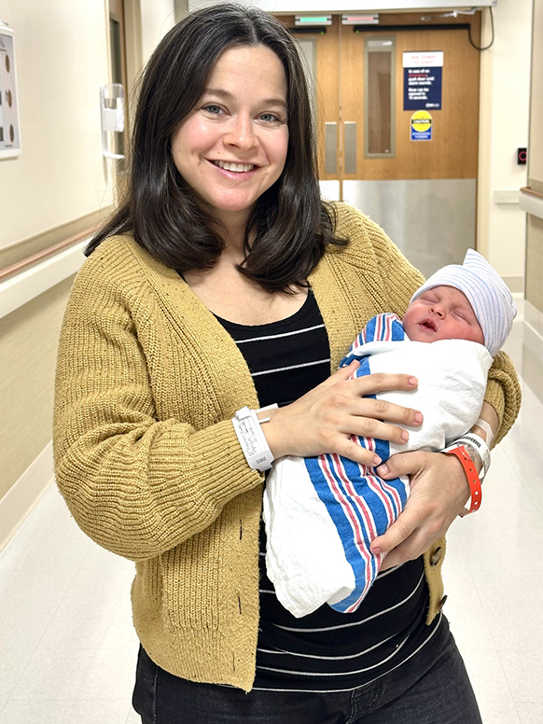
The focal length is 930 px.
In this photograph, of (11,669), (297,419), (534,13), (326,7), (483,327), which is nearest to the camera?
(297,419)

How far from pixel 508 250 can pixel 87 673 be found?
673 centimetres

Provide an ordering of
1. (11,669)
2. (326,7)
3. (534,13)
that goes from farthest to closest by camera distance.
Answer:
(326,7)
(534,13)
(11,669)

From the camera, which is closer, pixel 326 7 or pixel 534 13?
pixel 534 13

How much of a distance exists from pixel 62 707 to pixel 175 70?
78.6 inches

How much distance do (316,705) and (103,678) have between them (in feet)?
5.53

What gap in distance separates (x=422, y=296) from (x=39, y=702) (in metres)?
1.87

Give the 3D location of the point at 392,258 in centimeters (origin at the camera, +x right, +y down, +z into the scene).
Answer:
(20, -17, 153)

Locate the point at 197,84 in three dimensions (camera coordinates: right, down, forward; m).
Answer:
(-0.10, -0.39, 1.29)

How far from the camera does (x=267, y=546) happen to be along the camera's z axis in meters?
1.26

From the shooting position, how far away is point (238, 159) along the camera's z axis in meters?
1.32

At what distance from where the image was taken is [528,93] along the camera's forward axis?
8.07m

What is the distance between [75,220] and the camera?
5.10 m

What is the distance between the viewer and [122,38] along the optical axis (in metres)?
6.92

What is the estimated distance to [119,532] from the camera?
116 centimetres

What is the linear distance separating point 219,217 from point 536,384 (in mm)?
4564

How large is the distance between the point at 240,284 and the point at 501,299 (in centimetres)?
41

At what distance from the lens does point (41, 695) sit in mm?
2720

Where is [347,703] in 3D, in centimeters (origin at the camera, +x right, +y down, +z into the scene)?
(10, 47, 127)

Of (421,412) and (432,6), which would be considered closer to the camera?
(421,412)

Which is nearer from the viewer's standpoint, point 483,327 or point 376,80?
point 483,327

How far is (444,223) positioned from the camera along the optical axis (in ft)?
29.0

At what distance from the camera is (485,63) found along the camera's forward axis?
27.6 feet
